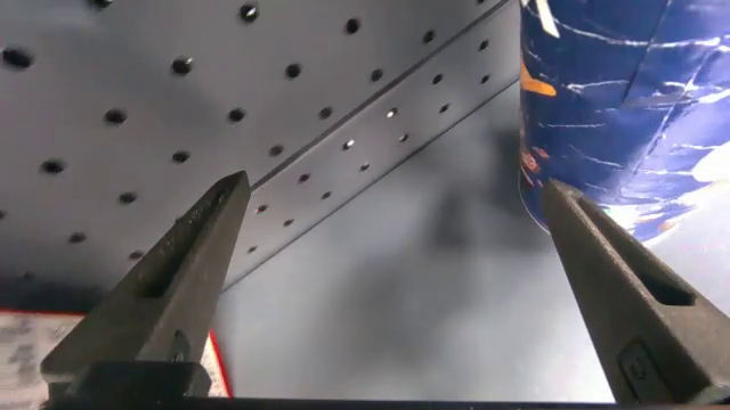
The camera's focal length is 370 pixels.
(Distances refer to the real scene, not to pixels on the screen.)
Distance (the point at x=242, y=73, the point at x=242, y=39) ... 1 cm
depth separation the point at x=633, y=302 to the point at x=23, y=289 ... 6 cm
the point at x=578, y=232 to the point at x=23, y=289 straight line ... 19 cm
depth diff the point at x=421, y=309 - the point at x=578, y=232 ... 7 cm
